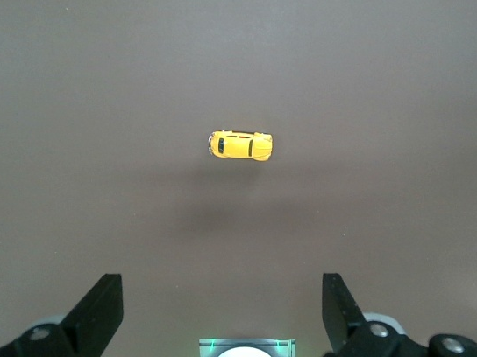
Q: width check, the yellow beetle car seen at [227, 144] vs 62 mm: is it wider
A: No.
